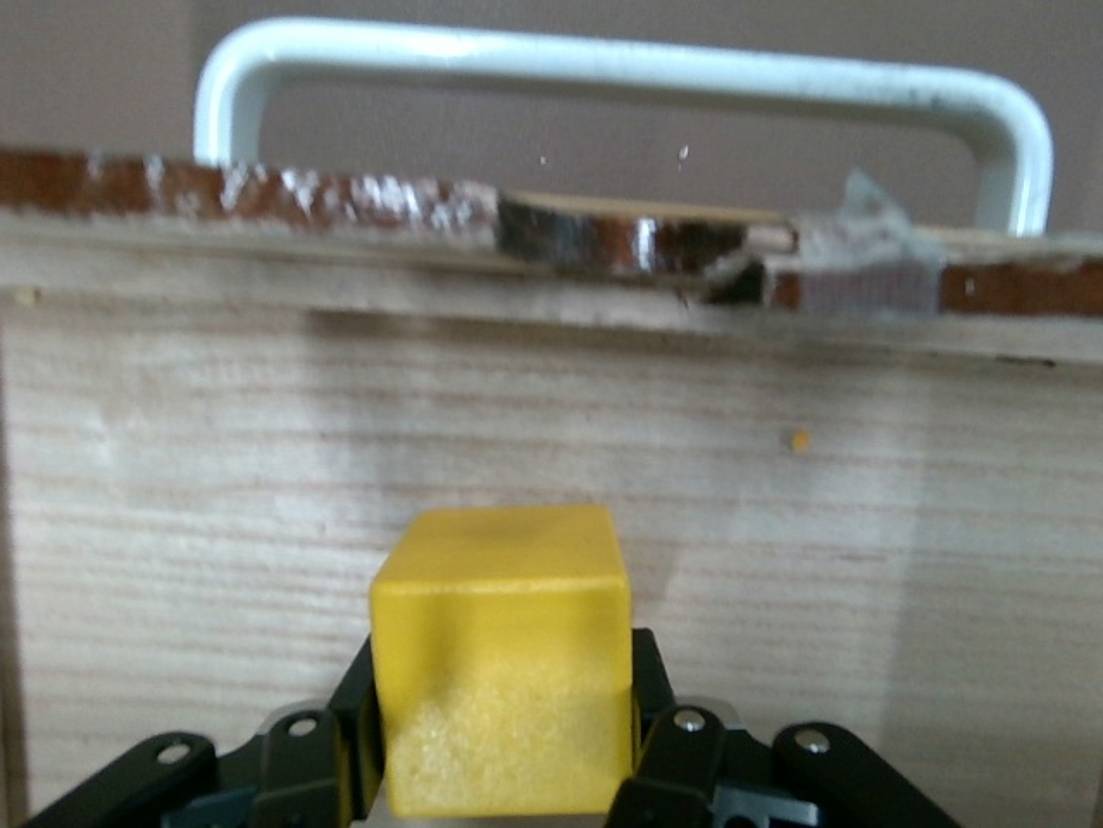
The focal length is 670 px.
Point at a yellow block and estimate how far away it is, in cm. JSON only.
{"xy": [502, 682], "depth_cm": 12.7}
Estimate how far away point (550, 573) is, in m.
0.13
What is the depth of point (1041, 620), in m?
0.18
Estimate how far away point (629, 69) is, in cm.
12.3
